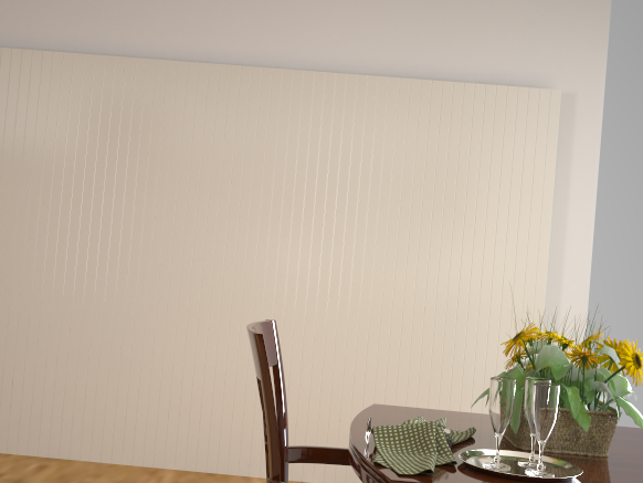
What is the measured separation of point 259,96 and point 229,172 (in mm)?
392

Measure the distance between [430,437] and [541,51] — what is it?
340cm

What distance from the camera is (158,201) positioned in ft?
15.3

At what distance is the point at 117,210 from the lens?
4.67 meters

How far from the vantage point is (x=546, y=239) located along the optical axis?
4631 millimetres

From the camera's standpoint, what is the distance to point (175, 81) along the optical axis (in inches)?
184

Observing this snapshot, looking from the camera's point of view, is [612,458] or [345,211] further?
[345,211]

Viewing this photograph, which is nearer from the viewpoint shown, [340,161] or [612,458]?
[612,458]

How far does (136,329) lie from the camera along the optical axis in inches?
183

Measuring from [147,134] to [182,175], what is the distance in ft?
0.86

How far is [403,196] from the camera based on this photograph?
15.2ft

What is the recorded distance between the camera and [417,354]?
183 inches

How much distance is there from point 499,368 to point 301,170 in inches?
52.1

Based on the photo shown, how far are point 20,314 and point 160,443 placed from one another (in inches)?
36.1

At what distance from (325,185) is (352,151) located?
0.21 m

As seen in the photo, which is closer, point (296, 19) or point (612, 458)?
point (612, 458)

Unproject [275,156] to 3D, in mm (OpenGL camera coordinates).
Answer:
(-219, 407, -4657)

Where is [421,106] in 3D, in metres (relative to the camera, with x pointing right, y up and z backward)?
(0.47, 0.64, -4.65)

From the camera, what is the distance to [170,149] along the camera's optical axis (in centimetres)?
467

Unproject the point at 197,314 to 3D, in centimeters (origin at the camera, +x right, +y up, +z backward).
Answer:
(-59, -35, -466)

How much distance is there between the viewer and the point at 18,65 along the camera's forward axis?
4.69m
